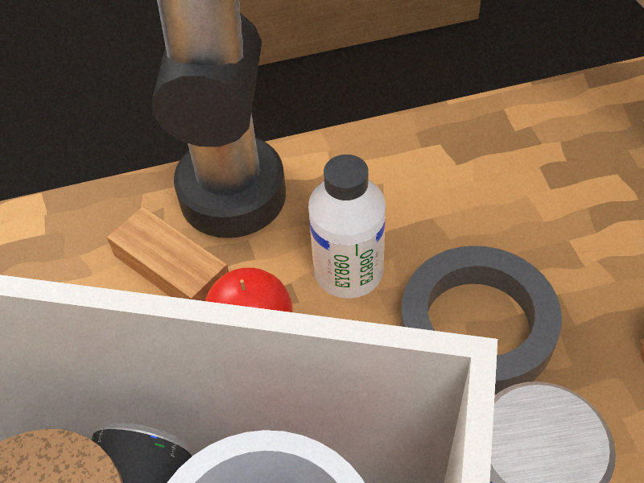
**Question:** The spot at pixel (28, 407) is how far from the camera?
Options: 129 millimeters | 484 millimeters | 250 millimeters
**Answer:** 484 millimeters

**Question:** what is distance of the spot at pixel (3, 130) to the camera
Options: 1811 millimeters | 3480 millimeters | 942 millimeters
**Answer:** 1811 millimeters

**Question:** what is distance between the spot at pixel (3, 130) and the bottle @ (347, 229)
Options: 1461 millimeters | 2138 millimeters
**Answer:** 1461 millimeters

**Question:** Where along the depth axis is the bottle @ (347, 229), counting from the camera?
Options: 1159 millimeters | 131 millimeters | 561 millimeters | 272 millimeters
**Answer:** 561 millimeters

**Question:** Is the spot at pixel (591, 412) out past 300 millimeters from the camera?
Options: No | Yes
**Answer:** Yes

**Question:** Is the spot at pixel (96, 474) farther from the camera than the block @ (166, 257), or is it the other way around?
Options: the block @ (166, 257) | the spot at pixel (96, 474)
**Answer:** the block @ (166, 257)

**Question:** depth of the spot at pixel (27, 336)
Options: 188 millimeters | 879 millimeters | 406 millimeters
**Answer:** 406 millimeters

**Question:** Looking at this photo, what's the depth of the spot at pixel (234, 155)?
Options: 615 millimeters | 295 millimeters | 142 millimeters | 68 millimeters
**Answer:** 615 millimeters

